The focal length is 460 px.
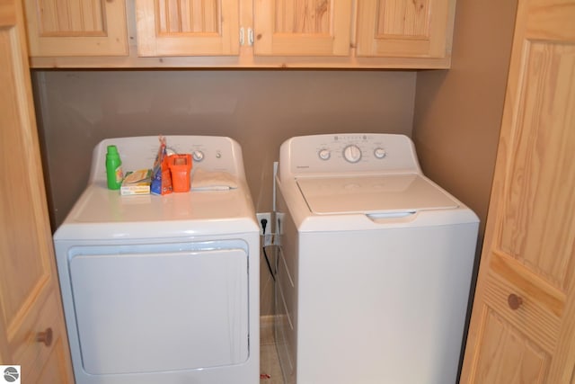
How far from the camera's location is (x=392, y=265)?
1.52 m

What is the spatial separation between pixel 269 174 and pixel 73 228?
0.98 metres

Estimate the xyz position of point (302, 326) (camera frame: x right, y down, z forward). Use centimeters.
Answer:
(5, 45, 154)

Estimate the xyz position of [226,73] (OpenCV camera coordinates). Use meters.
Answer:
(-0.26, -0.52, 2.01)

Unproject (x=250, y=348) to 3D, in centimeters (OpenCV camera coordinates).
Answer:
(-13, 53, 158)

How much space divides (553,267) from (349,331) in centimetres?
79

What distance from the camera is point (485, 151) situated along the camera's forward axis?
1611 millimetres

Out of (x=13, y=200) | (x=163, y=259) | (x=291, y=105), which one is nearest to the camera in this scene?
(x=13, y=200)

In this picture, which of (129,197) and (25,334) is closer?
(25,334)

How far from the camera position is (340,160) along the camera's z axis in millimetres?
1945

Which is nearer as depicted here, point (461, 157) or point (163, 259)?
point (163, 259)

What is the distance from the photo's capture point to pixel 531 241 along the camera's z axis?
0.98 m

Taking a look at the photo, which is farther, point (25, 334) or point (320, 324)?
point (320, 324)

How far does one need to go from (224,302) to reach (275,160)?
845 millimetres

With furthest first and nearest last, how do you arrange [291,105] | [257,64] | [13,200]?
1. [291,105]
2. [257,64]
3. [13,200]

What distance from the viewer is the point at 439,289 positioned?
5.19ft

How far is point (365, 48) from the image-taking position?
1.71m

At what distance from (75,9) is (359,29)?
3.22 feet

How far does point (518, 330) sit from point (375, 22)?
3.79ft

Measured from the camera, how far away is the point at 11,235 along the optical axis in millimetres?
933

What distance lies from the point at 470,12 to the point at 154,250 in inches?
54.0

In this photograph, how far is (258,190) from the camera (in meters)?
2.18

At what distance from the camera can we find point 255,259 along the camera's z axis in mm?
1480
